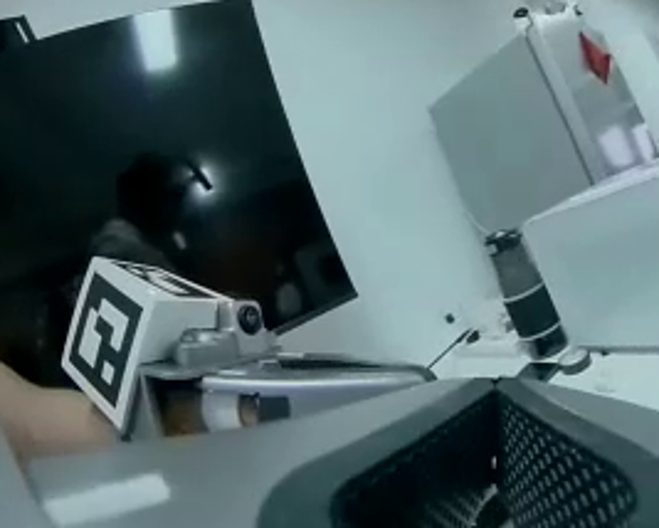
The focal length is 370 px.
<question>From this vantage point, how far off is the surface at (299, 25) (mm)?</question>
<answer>I'd estimate 1246 millimeters.</answer>
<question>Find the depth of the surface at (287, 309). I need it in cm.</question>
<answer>73.5 centimeters.</answer>
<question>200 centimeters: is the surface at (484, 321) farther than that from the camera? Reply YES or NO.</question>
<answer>NO</answer>
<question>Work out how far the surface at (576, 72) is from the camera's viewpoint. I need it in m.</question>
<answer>It's 0.760 meters away.</answer>
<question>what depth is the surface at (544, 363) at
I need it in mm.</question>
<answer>It's 571 millimeters away.</answer>
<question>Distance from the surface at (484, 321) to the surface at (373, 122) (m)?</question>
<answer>Around 0.801 meters, point to point.</answer>
